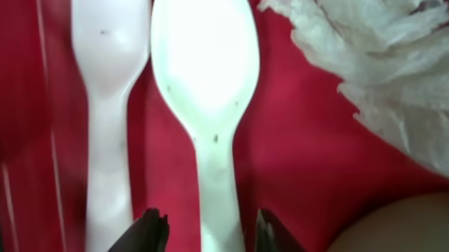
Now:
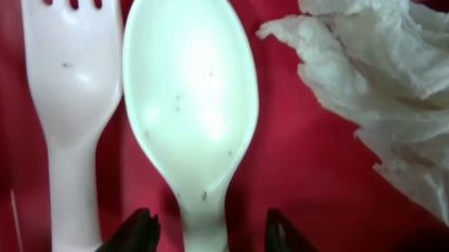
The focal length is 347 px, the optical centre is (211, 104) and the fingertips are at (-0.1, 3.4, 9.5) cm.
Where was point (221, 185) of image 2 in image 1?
[229, 130]
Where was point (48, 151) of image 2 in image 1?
[88, 102]
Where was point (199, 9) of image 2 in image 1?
out of view
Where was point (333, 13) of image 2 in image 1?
out of view
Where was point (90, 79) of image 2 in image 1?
[124, 43]
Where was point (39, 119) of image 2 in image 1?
[82, 76]
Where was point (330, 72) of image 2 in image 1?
[316, 34]
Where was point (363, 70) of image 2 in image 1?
[341, 32]
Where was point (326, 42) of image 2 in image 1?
[312, 10]
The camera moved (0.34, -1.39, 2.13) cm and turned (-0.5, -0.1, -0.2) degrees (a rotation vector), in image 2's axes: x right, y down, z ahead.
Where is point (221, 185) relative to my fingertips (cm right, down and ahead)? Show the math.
Match in image 1: (229, 130)
Lens distortion: small
With the camera's turn undone = (229, 130) rotated by (0.5, 0.1, 0.2) degrees = (230, 127)
Parallax in y = 127 - 185 = -58 px
Pixels from centre = 127 - 104 = 23 px
Depth = (focal length · move down - pixels from centre · move ahead) / parallax = (347 · (-1.39) - 23 · 2.13) / (-58) = (-482.33 - 48.99) / (-58) = -531.32 / (-58) = 9.2 cm
Right of the camera = (x - centre x) · depth / focal length = (221 - 211) · 9.2 / 347 = 0.3 cm
Down from the camera = (y - centre y) · depth / focal length = (185 - 104) · 9.2 / 347 = 2.1 cm
Offset = (right, down, depth) - fingertips = (0.3, 2.1, 9.2) - (-0.1, 3.4, 9.5) = (0.4, -1.3, -0.3) cm
Between the fingers? maybe
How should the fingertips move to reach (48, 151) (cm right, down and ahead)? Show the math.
Match in image 1: (88, 102)
Lens distortion: small
With the camera's turn undone = (88, 102) rotated by (0.5, 0.1, 0.2) degrees = (89, 99)
Parallax in y = 99 - 151 = -52 px
Pixels from centre = 99 - 104 = -5 px
Depth = (focal length · move down - pixels from centre · move ahead) / parallax = (347 · (-1.39) - (-5) · 2.13) / (-52) = (-482.33 - (-10.65)) / (-52) = -471.68 / (-52) = 9.1 cm
Right of the camera = (x - centre x) · depth / focal length = (48 - 211) · 9.1 / 347 = -4.3 cm
Down from the camera = (y - centre y) · depth / focal length = (151 - 104) · 9.1 / 347 = 1.2 cm
Offset = (right, down, depth) - fingertips = (-4.3, 1.2, 9.1) - (-0.1, 3.4, 9.5) = (-4.2, -2.2, -0.4) cm
Between the fingers? no
